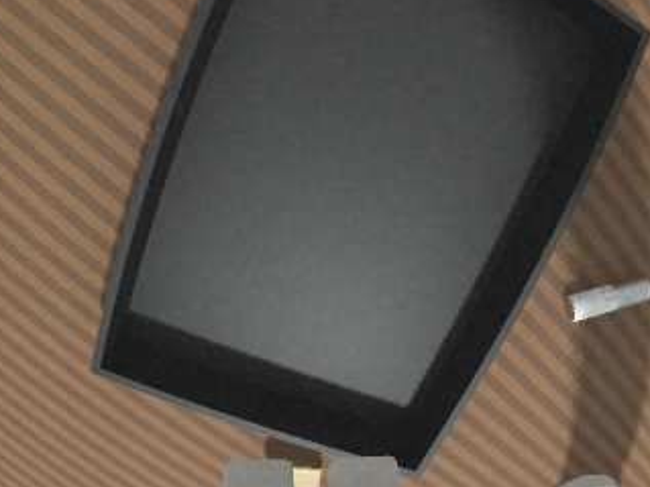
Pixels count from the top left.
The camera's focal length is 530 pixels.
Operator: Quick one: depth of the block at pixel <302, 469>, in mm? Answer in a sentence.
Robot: Along the camera's viewing axis, the block at pixel <302, 469> is 331 mm out.
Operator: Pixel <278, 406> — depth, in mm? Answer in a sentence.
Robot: From the viewpoint of this photo, pixel <278, 406> is 333 mm away.
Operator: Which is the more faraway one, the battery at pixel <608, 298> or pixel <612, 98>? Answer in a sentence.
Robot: Checking the battery at pixel <608, 298> against pixel <612, 98>, the farther from the camera turns out to be the battery at pixel <608, 298>.
